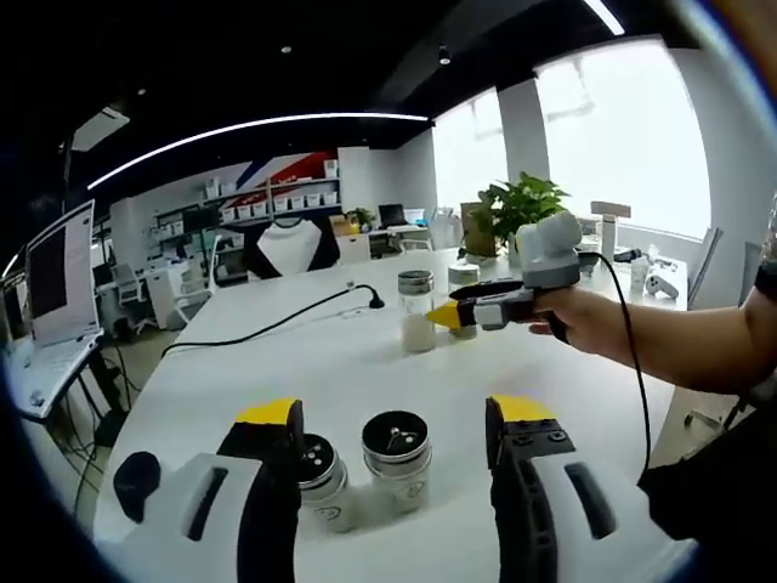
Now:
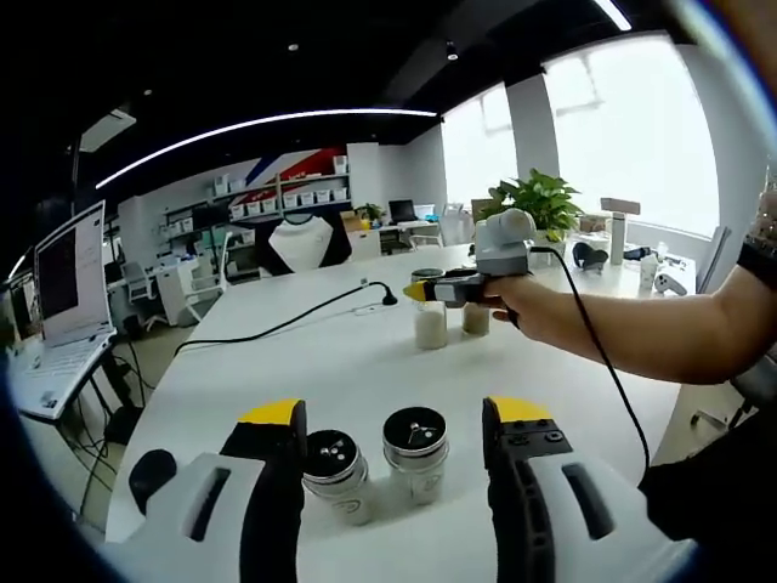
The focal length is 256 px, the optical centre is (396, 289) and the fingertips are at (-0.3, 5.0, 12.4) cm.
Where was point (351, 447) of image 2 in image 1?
[328, 452]
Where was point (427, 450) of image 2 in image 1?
[409, 455]
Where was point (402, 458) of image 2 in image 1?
[382, 464]
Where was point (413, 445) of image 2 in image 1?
[392, 450]
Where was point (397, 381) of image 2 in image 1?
[383, 385]
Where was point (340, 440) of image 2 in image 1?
[318, 444]
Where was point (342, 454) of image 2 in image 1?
[319, 459]
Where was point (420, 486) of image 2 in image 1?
[403, 493]
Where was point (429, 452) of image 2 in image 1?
[410, 458]
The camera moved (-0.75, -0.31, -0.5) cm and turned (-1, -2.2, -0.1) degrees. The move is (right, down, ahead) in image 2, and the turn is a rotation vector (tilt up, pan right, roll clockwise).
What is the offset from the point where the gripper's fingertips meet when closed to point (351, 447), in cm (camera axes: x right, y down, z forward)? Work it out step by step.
Same point in image 1: (328, 452)
Lens distortion: too large to triangulate
Depth by eye ≈ 13.7 cm
Right of the camera ≈ -2.8 cm
Down from the camera ≈ 10.0 cm
Offset = (right, down, depth) - fingertips = (-2.8, 10.0, 13.7) - (-0.3, 5.0, 12.4) = (-2.5, 5.0, 1.3) cm
Between the fingers? no
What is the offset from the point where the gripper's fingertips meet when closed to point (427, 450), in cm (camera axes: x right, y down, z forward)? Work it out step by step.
Same point in image 1: (409, 455)
Lens distortion: too large to triangulate
Depth by eye ≈ 13.4 cm
Right of the camera ≈ 1.9 cm
Down from the camera ≈ 9.9 cm
Offset = (right, down, depth) - fingertips = (1.9, 9.9, 13.4) - (-0.3, 5.0, 12.4) = (2.2, 4.9, 1.0) cm
Between the fingers? no
